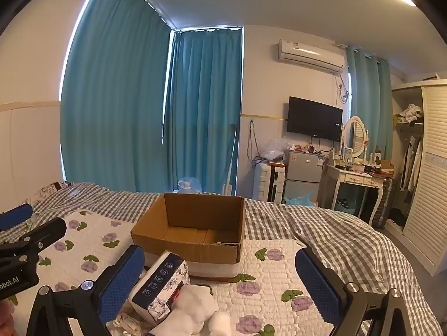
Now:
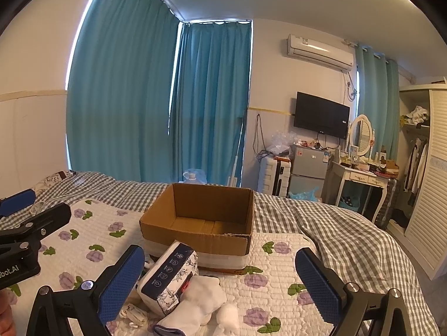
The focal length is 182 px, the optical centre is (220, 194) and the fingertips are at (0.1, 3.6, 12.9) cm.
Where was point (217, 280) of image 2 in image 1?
[208, 289]
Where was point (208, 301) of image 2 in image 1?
[198, 309]
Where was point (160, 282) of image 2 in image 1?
[151, 291]
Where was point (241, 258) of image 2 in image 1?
[232, 266]
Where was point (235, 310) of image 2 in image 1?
[227, 318]
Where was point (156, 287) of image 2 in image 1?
[146, 297]
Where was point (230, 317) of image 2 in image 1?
[222, 325]
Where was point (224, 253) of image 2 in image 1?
[214, 262]
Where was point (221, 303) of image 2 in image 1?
[213, 312]
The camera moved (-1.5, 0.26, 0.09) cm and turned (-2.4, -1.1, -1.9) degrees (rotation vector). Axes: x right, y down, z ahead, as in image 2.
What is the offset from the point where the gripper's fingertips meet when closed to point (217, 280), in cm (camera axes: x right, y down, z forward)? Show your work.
Match in image 1: (208, 289)
Lens distortion: too large to triangulate
Depth by eye ≈ 26.8 cm
Right of the camera ≈ -0.4 cm
Down from the camera ≈ 13.8 cm
From the fingertips = (right, down, depth) - fingertips = (-0.4, 13.8, 26.8) - (0.1, 3.6, 12.9) = (-0.5, 10.2, 13.9) cm
Between the fingers? no
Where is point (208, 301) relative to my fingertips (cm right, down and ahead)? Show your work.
Match in image 1: (198, 309)
Lens distortion: too large to triangulate
Depth by eye ≈ 24.0 cm
Right of the camera ≈ -1.8 cm
Down from the camera ≈ 16.1 cm
From the fingertips = (right, down, depth) - fingertips = (-1.8, 16.1, 24.0) - (0.1, 3.6, 12.9) = (-1.9, 12.5, 11.1) cm
Between the fingers? no
